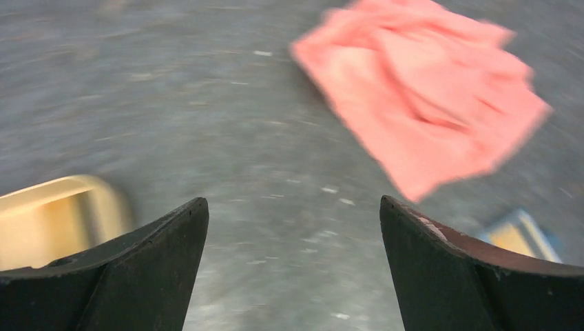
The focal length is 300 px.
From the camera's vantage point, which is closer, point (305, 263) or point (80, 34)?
point (305, 263)

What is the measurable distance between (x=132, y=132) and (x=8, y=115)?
0.137 metres

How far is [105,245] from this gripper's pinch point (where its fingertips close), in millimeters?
83

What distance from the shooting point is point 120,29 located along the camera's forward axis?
38.2 cm

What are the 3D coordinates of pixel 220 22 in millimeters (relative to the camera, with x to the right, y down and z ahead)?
(-105, -196, 403)

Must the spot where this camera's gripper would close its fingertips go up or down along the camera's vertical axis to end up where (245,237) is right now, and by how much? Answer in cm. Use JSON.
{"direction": "down", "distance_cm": 6.2}

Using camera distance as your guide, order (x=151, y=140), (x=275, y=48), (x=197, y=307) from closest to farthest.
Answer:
(x=197, y=307) → (x=151, y=140) → (x=275, y=48)

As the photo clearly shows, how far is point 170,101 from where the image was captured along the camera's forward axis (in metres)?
0.368

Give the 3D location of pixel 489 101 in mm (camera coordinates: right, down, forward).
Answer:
(265, -90, 407)

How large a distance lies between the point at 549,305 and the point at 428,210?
0.345 meters

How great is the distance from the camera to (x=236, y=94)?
380 millimetres

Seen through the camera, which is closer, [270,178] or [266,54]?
[270,178]

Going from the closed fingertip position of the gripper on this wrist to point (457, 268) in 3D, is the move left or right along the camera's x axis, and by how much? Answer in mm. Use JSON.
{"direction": "right", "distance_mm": 44}

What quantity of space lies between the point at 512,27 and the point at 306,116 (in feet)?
1.218

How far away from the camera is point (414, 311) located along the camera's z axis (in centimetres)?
10.6

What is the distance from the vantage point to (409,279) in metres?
0.111

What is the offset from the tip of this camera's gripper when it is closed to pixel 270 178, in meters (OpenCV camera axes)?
(-0.030, -0.004, 0.210)

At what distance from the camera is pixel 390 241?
130mm

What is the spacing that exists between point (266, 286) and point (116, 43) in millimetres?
353

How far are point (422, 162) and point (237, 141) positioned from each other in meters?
0.229

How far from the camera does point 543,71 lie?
453mm

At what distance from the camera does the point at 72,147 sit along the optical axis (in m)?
0.340

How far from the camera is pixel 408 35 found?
0.370 metres

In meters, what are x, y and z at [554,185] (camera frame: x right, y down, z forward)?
(0.355, 0.026, 0.405)

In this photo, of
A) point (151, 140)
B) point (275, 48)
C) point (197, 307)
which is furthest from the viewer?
point (275, 48)

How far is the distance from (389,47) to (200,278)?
34.6 cm
